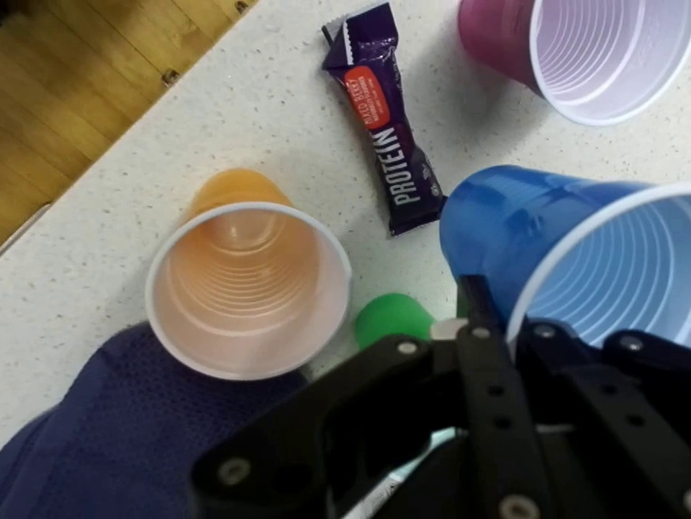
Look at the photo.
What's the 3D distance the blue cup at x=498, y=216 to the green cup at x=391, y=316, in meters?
0.205 m.
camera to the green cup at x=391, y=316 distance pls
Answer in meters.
0.366 m.
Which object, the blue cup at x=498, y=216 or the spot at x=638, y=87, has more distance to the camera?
The spot at x=638, y=87.
